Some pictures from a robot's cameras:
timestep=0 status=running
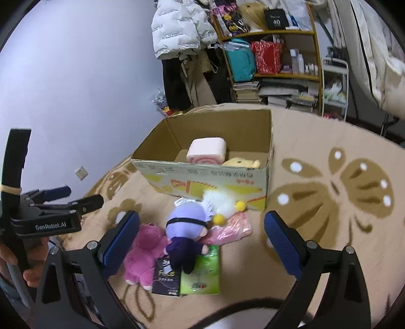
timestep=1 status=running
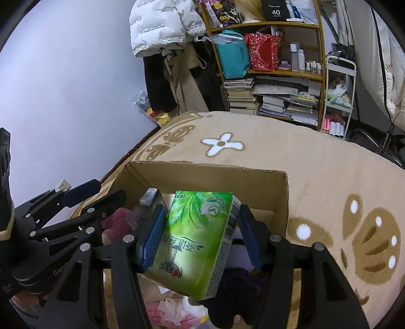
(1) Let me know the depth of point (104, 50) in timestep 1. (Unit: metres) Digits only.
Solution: 0.708
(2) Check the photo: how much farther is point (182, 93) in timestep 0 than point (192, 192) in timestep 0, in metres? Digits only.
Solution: 0.835
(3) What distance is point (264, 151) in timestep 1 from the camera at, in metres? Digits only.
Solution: 0.332
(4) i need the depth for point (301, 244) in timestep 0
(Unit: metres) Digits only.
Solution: 0.064
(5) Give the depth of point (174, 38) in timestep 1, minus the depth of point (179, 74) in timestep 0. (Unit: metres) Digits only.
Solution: -0.422
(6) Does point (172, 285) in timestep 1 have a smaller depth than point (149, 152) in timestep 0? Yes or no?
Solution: Yes
